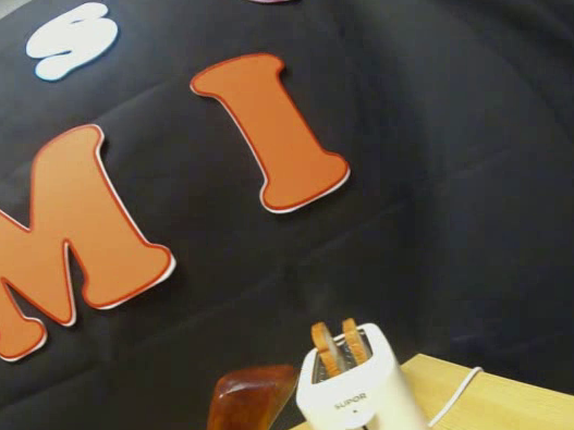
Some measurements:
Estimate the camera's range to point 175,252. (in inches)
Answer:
18.7 inches
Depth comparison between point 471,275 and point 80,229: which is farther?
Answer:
Point 471,275
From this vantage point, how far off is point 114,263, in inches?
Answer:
17.4 inches
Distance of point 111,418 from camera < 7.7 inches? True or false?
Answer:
False
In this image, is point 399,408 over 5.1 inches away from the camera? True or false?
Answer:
True
